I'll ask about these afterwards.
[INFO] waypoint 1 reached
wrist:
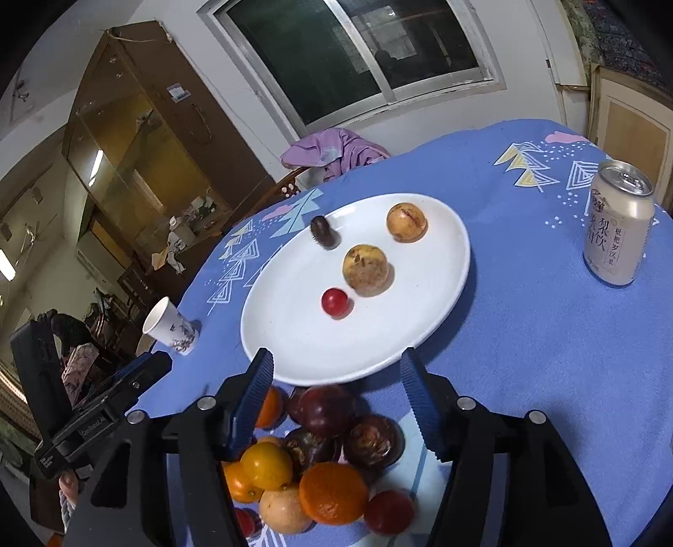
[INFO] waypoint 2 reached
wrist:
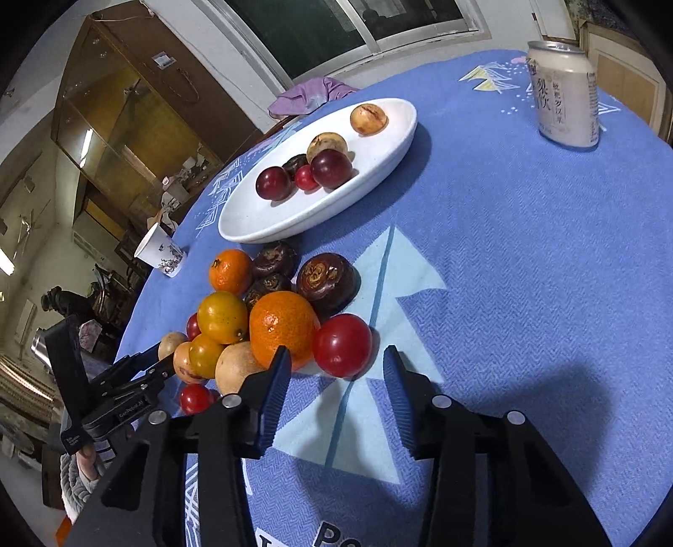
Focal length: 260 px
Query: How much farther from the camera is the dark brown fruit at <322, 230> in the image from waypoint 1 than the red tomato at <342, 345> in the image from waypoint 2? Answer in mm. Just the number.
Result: 205
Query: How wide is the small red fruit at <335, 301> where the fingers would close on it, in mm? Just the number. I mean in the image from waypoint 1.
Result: 25
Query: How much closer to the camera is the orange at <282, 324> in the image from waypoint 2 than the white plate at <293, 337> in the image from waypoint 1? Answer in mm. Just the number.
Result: 133
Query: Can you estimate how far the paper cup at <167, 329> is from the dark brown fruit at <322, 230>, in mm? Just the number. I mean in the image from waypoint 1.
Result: 281
